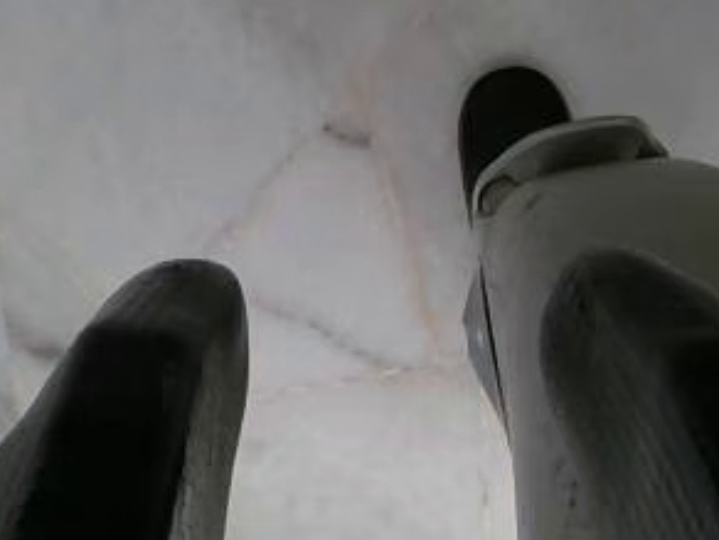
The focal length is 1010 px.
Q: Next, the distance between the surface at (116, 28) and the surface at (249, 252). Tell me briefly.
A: Straight line: 16.8 centimetres.
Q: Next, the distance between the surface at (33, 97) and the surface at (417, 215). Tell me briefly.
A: Straight line: 26.5 centimetres.
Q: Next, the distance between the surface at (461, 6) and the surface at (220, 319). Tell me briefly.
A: Straight line: 54.6 centimetres.
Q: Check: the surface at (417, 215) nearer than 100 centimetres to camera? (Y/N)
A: Y
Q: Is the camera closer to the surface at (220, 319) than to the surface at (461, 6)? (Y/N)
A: Y
